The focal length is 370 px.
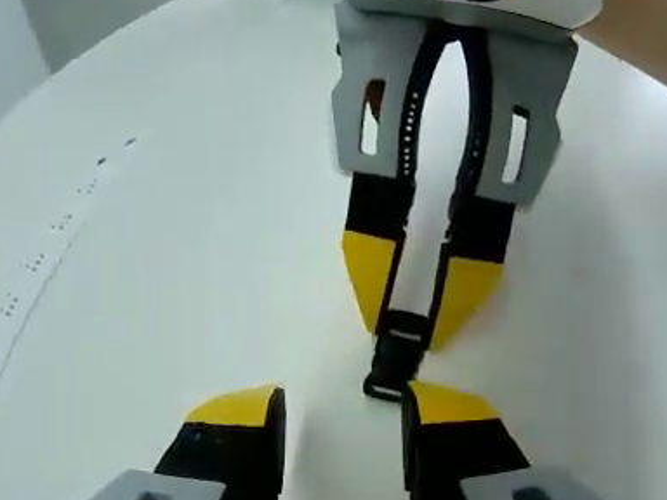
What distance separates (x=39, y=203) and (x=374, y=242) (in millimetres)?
329

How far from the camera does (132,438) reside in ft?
0.461

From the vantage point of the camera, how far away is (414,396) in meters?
0.099

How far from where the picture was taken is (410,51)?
0.113 metres

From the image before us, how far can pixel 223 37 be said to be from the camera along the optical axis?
48.1cm

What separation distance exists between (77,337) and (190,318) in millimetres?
80

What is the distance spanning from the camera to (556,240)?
18.2 cm

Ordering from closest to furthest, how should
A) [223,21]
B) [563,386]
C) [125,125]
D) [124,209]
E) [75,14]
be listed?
1. [563,386]
2. [124,209]
3. [125,125]
4. [223,21]
5. [75,14]

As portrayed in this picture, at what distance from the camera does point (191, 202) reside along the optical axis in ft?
0.780

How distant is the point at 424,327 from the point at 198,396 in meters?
0.108

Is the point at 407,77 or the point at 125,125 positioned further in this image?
the point at 125,125

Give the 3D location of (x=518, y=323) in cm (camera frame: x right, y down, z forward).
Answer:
(8.8, 3.7, 15.7)

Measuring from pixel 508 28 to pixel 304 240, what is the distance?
0.149 metres

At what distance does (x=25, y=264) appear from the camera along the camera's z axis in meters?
0.222

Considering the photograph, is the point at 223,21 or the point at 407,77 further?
the point at 223,21

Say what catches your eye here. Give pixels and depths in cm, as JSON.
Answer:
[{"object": "black strap", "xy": [402, 344], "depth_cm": 15.8}]

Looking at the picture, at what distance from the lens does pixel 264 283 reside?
19.0cm

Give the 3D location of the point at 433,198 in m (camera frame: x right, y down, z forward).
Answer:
(0.060, -0.030, 0.213)
